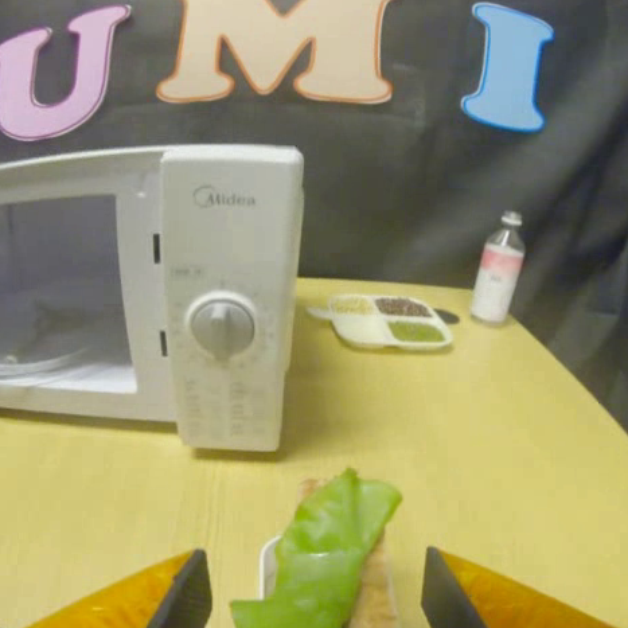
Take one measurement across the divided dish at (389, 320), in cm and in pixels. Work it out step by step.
True size ≈ 16.2 cm
Opposite edges: (330, 318), (447, 325)
Apparent size = √((447 - 330)² + (325 - 318)²) = 117 px
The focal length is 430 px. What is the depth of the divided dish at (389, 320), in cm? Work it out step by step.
Depth = focal length · true size / apparent size = 430 · 16.2 / 117 = 59.5 cm
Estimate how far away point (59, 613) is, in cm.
8.5
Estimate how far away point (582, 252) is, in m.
0.696
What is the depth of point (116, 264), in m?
0.290
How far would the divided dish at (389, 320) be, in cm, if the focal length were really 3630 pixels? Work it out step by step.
Depth = focal length · true size / apparent size = 3630 · 16.2 / 117 = 502.6 cm
